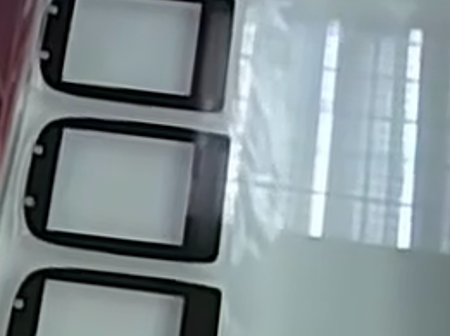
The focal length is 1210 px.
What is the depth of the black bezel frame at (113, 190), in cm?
31.2
